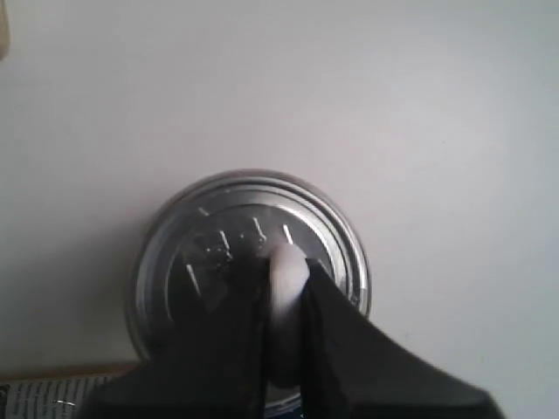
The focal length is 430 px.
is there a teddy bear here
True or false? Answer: False.
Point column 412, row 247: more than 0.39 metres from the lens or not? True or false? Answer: False.
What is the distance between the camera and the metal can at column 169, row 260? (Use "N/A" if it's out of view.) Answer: About 0.127 metres.
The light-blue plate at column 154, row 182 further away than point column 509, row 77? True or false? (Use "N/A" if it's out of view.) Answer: N/A
